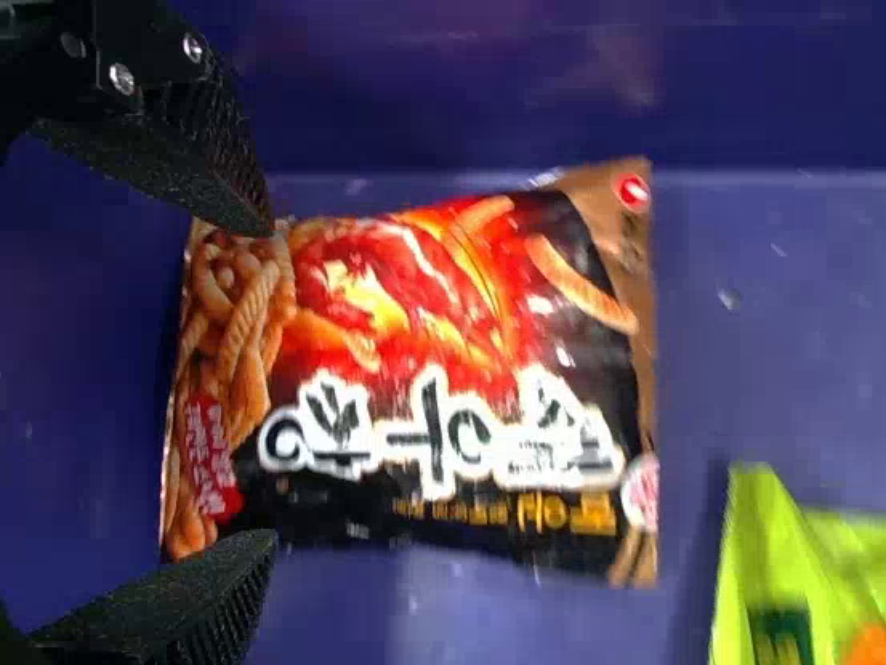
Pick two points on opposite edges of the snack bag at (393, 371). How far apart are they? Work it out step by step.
Real span: about 19.3 cm
Opposite edges: (177, 371), (652, 371)
Span in the image = 652 - 177 = 475 px
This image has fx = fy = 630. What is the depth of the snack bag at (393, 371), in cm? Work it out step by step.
Distance = focal length * real span / span in the image = 630 * 19.3 / 475 = 25.6 cm
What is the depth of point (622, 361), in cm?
23.9
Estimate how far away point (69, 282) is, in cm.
23.6
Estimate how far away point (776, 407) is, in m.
0.257
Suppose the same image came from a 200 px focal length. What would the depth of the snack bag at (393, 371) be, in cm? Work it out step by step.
Distance = focal length * real span / span in the image = 200 * 19.3 / 475 = 8.1 cm
